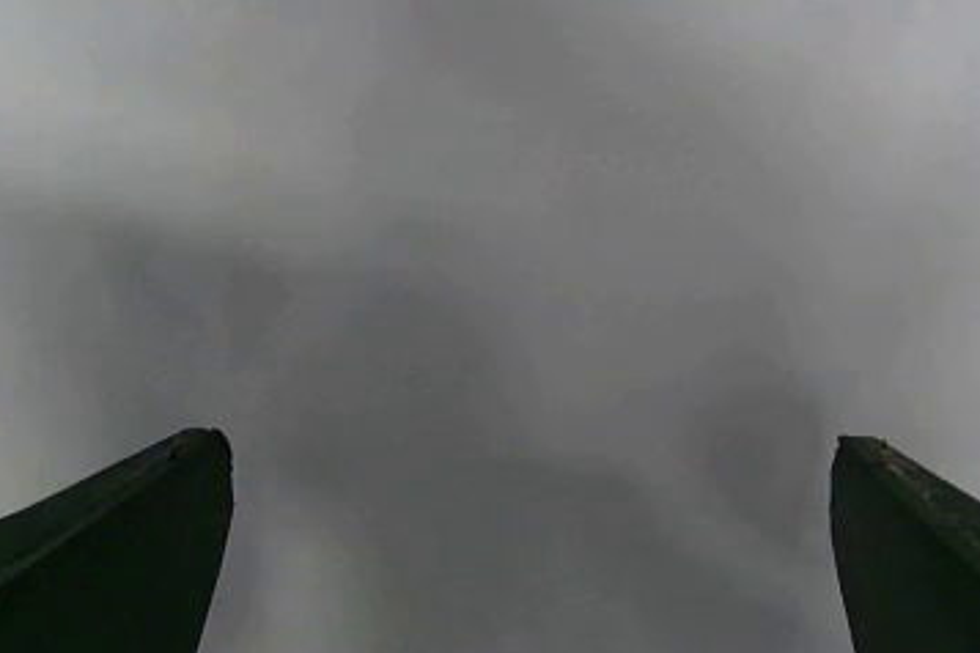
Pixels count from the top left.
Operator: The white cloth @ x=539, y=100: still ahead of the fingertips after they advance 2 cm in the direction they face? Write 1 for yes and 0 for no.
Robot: 1
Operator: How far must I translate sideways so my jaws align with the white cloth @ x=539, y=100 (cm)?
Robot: right 0.2
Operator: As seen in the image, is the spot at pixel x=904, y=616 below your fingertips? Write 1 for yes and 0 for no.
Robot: 1
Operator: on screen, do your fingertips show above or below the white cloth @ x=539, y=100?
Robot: below
